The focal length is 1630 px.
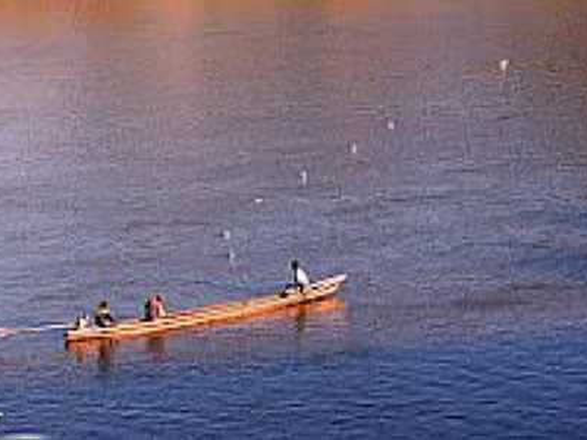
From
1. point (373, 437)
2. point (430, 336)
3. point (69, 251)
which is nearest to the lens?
point (373, 437)

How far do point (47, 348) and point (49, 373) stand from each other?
2.61 metres

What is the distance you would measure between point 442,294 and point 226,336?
875cm

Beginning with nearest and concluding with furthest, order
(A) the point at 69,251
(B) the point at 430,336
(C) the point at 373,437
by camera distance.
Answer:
(C) the point at 373,437, (B) the point at 430,336, (A) the point at 69,251

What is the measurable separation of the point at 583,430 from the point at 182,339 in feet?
49.9

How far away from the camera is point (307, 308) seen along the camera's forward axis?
58188 mm

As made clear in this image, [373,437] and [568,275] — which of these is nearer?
[373,437]

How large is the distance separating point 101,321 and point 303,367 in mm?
7764

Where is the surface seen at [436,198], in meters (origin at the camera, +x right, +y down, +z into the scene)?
(6.56, -0.98, 74.88)

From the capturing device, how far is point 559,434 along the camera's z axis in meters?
45.7

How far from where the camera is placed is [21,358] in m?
53.6

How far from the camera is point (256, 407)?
159 feet

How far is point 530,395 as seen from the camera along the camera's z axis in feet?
160

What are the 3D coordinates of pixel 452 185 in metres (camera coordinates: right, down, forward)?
(7.60, -1.65, 77.94)

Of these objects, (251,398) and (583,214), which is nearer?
(251,398)

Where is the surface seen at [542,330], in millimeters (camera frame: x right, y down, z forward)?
(8310, 3702, 54570)

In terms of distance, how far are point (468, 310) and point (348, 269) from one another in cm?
728

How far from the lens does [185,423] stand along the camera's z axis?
4740 centimetres

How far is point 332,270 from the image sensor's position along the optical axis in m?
63.1

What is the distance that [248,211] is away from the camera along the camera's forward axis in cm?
7325

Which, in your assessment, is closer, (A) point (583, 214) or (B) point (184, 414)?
(B) point (184, 414)

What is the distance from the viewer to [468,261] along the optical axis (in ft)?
208

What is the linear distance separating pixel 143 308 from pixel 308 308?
6.03 meters
